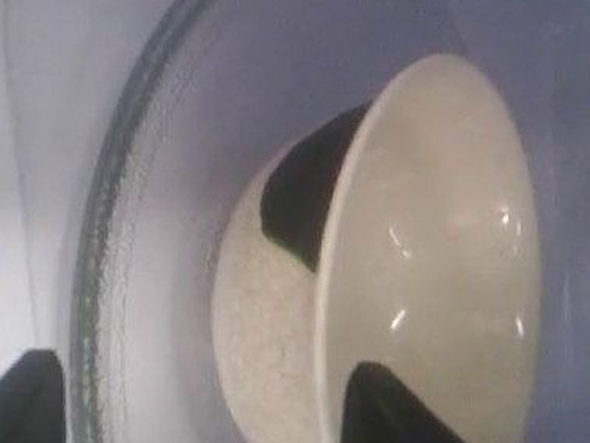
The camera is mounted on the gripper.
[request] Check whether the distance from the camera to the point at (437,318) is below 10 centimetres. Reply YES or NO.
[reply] NO.
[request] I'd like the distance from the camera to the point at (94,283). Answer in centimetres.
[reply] Its depth is about 18.3 centimetres.
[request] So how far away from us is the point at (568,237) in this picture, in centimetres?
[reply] 40.3 centimetres or so.
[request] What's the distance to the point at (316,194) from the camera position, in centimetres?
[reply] Approximately 17.6 centimetres.
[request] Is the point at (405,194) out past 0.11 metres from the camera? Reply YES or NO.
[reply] YES.
